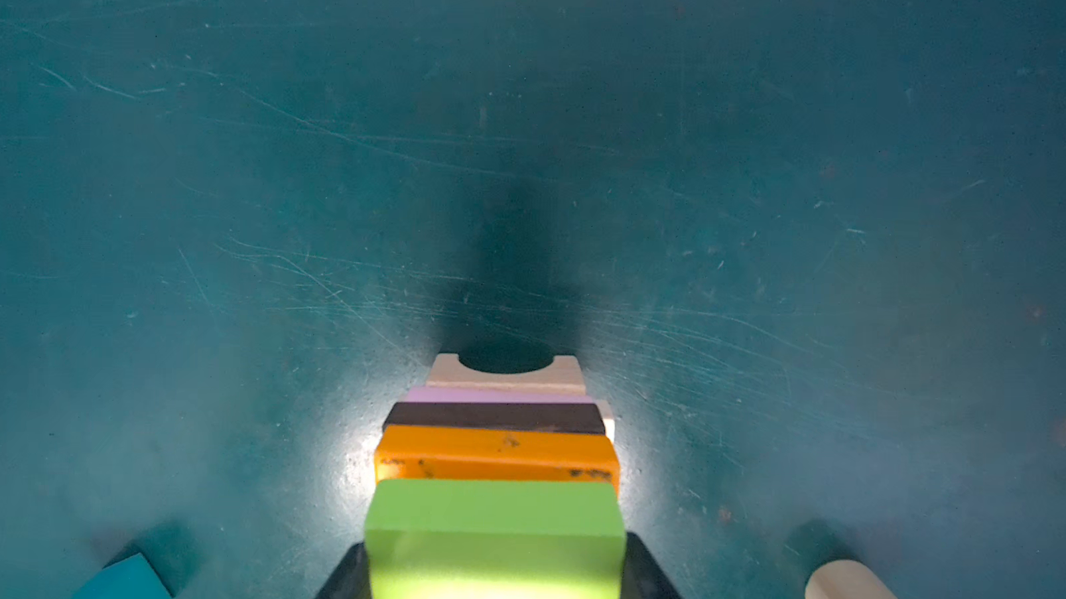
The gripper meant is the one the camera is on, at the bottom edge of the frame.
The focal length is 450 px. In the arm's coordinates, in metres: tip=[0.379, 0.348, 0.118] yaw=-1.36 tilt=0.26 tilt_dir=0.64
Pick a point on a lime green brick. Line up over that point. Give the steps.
Lime green brick: pixel (484, 552)
Going straight down, the gripper lands at: (472, 563)
Offset right in the picture ≈ 0.003 m
Offset up in the picture ≈ 0.005 m
Picture right, in the arm's axes = (cos(yaw), sin(yaw)) = (cos(-1.36), sin(-1.36)) = (0.209, -0.978)
Picture up, in the arm's axes = (-sin(yaw), cos(yaw)) = (0.978, 0.209)
Move = offset right × picture right + offset up × picture up = 0.003 × (0.209, -0.978) + 0.005 × (0.978, 0.209) = (0.006, -0.002) m
New position = tip + move = (0.379, 0.348) + (0.006, -0.002) = (0.385, 0.346) m
Length of the move = √(0.006² + (-0.002)²) = 0.006 m
Already lined up (within 0.02 m)? 0.006 < 0.02, so yes
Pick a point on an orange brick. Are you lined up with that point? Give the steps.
Orange brick: pixel (418, 453)
Going straight down, the gripper lands at: (472, 563)
Offset right in the picture ≈ -0.014 m
Offset up in the picture ≈ 0.015 m
Picture right, in the arm's axes = (cos(yaw), sin(yaw)) = (cos(-1.36), sin(-1.36)) = (0.209, -0.978)
Picture up, in the arm's axes = (-sin(yaw), cos(yaw)) = (0.978, 0.209)
Move = offset right × picture right + offset up × picture up = -0.014 × (0.209, -0.978) + 0.015 × (0.978, 0.209) = (0.012, 0.017) m
New position = tip + move = (0.379, 0.348) + (0.012, 0.017) = (0.391, 0.365) m
Length of the move = √(0.012² + 0.017²) = 0.021 m
Lined up (within 0.02 m)? 0.021 ≥ 0.02, so no
